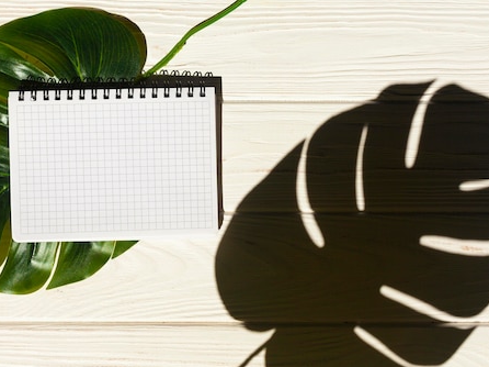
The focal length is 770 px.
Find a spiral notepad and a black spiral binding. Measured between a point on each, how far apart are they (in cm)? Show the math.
Spiral notepad: at (115, 158), depth ≈ 77.6 cm
Black spiral binding: at (123, 86), depth ≈ 78.0 cm
Gap in the image plane ≈ 7.4 cm
Depth gap = 78.0 - 77.6 = 0.4 cm
Distance = √(gap in the image plane² + depth gap²) = √(7.4² + 0.4²) = 7.4 cm
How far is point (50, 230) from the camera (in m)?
0.77
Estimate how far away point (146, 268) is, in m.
0.80
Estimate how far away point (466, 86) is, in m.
0.80
